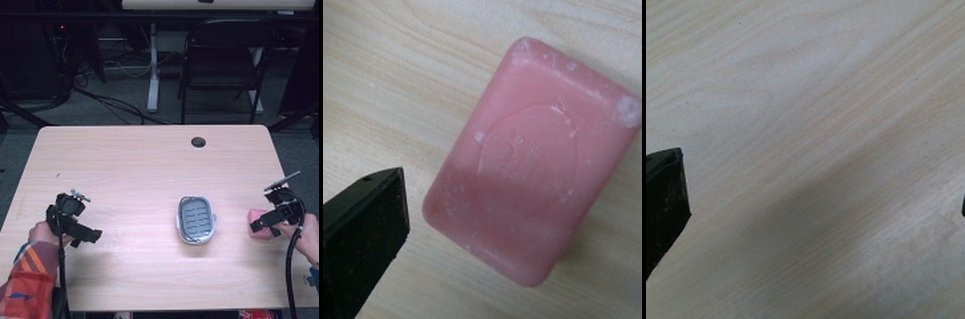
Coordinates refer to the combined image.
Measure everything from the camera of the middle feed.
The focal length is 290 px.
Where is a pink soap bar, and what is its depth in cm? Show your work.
Position in the image: (533, 160)
Edges: (475, 255), (587, 67)
Apparent span = sqrt((587 - 475)^2 + (255 - 67)^2) = 219 px
Physical span: about 7.4 cm
Distance = focal length * physical span / apparent span = 290 * 7.4 / 219 = 9.8 cm
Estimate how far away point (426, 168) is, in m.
0.132
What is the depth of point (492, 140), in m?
0.095
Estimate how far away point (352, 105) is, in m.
0.135
